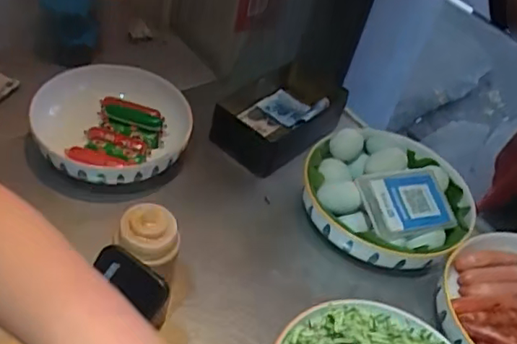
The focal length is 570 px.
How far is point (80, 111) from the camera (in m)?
0.755
